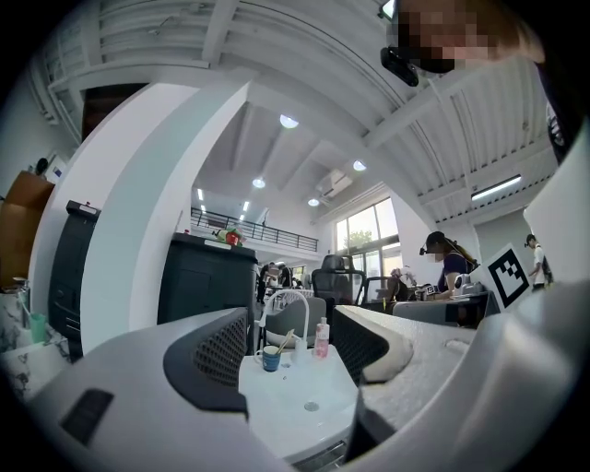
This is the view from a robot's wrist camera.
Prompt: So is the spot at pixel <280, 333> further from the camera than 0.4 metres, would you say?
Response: yes

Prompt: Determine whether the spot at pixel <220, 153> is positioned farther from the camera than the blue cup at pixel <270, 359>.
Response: yes

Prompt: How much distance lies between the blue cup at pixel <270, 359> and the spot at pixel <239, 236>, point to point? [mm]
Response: 606 millimetres

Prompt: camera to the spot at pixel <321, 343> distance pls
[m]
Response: 0.592 metres

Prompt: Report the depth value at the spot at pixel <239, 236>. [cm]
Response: 73.7 centimetres

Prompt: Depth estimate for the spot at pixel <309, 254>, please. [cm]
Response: 744.9 centimetres

